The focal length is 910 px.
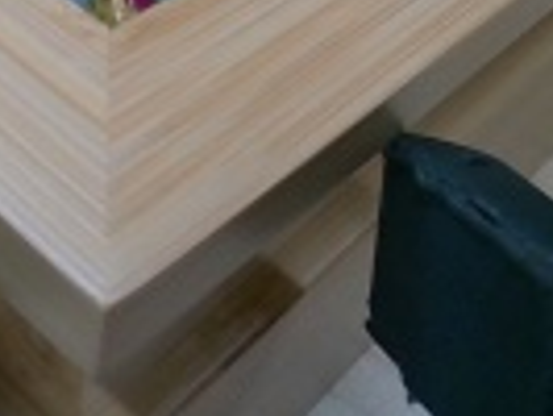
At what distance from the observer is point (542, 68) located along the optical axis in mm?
157

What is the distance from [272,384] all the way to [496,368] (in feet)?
0.180

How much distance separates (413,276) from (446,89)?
0.021 metres

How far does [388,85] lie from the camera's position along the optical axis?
90 mm

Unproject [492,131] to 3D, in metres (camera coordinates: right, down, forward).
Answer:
(0.034, -0.013, 0.157)

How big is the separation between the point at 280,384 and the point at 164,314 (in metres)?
0.065

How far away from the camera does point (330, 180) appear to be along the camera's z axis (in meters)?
0.091

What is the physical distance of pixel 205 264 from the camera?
0.255 feet

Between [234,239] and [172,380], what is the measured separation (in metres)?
0.021

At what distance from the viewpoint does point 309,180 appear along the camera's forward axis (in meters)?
0.086

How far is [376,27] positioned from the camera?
0.309ft

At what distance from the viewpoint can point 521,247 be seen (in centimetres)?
8.0

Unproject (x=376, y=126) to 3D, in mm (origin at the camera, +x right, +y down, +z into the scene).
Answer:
(9, -8, 91)

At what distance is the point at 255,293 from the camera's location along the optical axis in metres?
0.100

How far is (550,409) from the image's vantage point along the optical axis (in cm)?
7.8

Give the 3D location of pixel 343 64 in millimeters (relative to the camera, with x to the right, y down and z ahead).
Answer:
(6, -14, 90)
